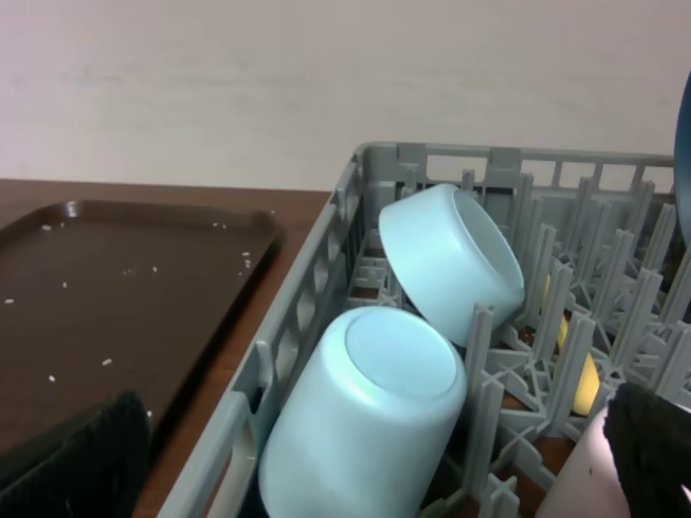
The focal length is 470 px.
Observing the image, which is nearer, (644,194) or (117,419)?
(117,419)

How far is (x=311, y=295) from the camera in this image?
0.29 meters

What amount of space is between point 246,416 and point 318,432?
4.4cm

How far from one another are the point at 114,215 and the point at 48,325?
0.21m

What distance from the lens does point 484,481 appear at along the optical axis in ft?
0.78

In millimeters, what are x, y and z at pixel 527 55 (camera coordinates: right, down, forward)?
(206, -230, 514)

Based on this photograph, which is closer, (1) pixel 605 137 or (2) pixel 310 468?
(2) pixel 310 468

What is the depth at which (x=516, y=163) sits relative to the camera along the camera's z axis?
18.37 inches

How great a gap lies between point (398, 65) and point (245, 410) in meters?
0.46

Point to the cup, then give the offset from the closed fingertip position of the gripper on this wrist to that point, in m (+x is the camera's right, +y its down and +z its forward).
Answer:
(360,410), offset (0.001, 0.016, 0.061)

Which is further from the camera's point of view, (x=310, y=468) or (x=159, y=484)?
(x=159, y=484)

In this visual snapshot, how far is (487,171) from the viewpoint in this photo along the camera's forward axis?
1.558ft

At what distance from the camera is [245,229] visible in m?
0.54

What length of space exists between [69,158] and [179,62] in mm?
226

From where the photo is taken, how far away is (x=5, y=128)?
0.66 m

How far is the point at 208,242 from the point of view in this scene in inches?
20.12

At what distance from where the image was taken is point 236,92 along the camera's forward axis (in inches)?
22.99

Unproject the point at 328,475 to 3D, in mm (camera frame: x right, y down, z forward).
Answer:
(-6, 78, 169)
